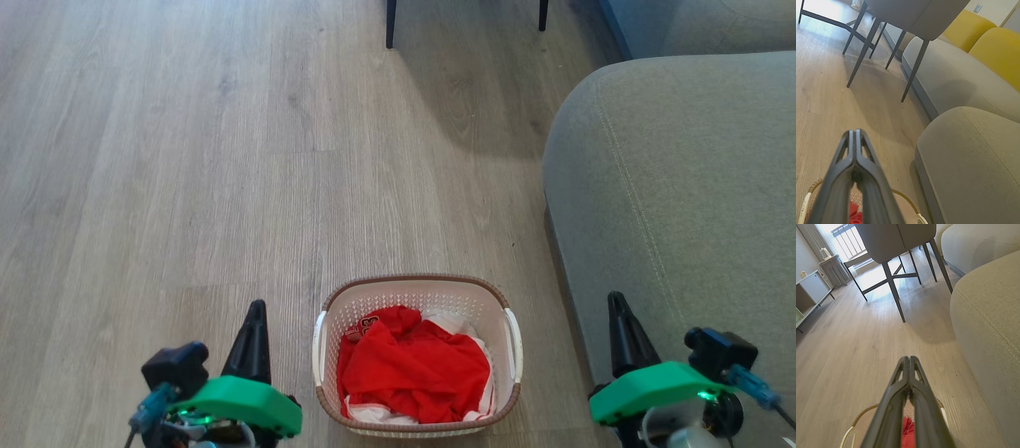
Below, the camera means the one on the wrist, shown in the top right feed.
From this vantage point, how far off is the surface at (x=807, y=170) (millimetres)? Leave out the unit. 541
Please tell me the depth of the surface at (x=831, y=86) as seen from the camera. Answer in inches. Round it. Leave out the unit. 38
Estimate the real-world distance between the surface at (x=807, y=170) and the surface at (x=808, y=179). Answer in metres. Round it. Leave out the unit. 0.03
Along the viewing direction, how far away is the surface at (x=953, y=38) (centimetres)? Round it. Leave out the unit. 221
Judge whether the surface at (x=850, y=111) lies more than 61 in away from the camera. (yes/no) no
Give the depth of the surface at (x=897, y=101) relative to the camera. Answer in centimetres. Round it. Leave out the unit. 122
